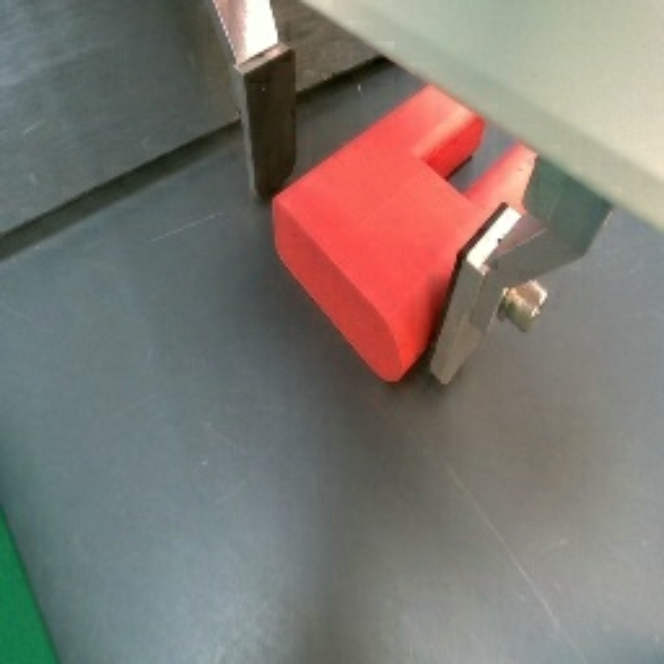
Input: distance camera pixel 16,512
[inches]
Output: 4.5 inches
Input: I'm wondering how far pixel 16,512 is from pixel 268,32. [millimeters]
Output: 141 millimeters
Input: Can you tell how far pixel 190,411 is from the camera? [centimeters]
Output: 13.0 centimeters
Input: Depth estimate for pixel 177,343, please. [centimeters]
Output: 14.0 centimeters
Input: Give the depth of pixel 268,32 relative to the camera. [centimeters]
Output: 14.6 centimeters
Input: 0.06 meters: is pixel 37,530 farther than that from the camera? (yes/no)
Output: yes
